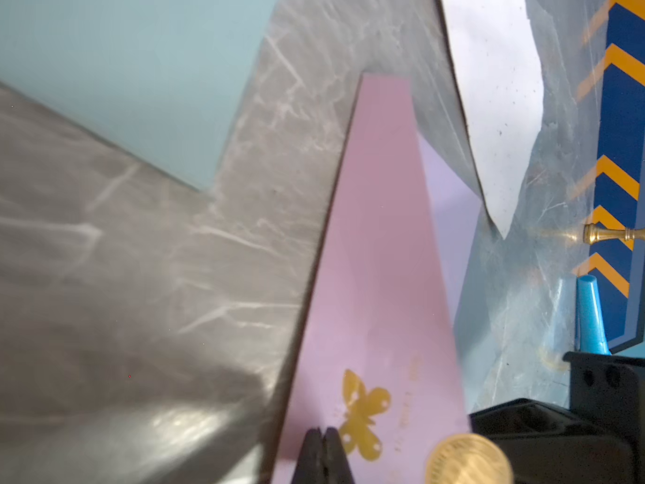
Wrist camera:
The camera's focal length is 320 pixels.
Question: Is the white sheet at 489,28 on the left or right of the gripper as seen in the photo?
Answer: Right.

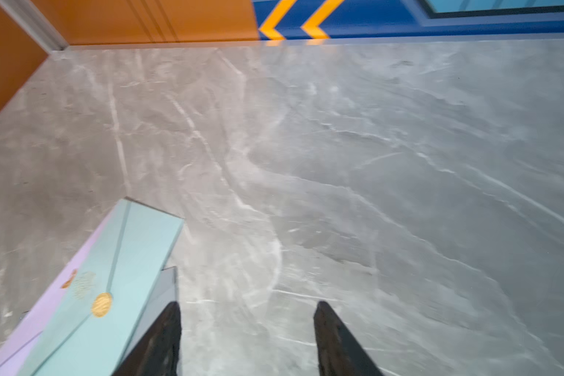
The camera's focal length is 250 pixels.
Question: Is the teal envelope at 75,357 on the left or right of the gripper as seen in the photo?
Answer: Left.

